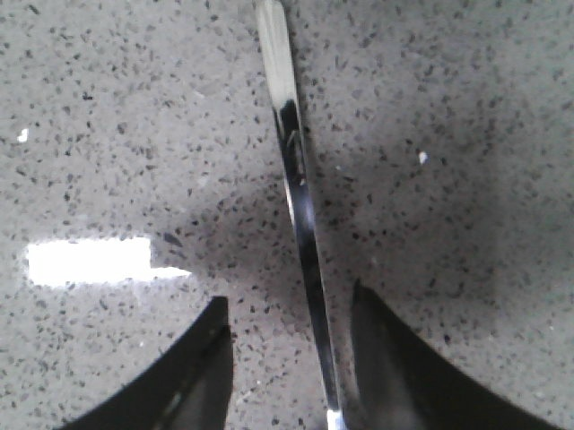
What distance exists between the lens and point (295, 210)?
0.146 metres

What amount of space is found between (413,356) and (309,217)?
7.1 cm

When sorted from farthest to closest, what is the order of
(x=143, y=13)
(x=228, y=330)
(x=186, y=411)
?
(x=143, y=13)
(x=228, y=330)
(x=186, y=411)

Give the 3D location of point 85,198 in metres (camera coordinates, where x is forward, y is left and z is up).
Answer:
(0.146, 0.065, 0.002)

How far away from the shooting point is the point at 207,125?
0.142 meters

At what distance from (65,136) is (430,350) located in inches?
4.88

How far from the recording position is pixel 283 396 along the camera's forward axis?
156 mm

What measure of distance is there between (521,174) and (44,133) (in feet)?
0.506

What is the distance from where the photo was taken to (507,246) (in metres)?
0.149

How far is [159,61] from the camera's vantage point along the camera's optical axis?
0.139 metres

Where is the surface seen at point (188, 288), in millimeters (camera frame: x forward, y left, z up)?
(150, 32, -28)

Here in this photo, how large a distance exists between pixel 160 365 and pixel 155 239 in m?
0.072

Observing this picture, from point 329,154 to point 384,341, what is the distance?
0.072m

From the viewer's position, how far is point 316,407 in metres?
0.157

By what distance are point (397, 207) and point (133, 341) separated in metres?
0.101

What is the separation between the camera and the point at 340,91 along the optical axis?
141mm

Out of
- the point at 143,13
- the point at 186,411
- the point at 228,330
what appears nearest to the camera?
the point at 186,411

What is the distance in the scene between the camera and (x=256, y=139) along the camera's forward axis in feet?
0.468

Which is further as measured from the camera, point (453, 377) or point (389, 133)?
point (389, 133)

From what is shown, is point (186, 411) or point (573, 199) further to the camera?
point (573, 199)

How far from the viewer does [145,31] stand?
0.138 meters

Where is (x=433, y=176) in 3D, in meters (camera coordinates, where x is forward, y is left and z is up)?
(0.145, -0.049, 0.009)

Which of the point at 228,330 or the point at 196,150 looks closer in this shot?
the point at 228,330
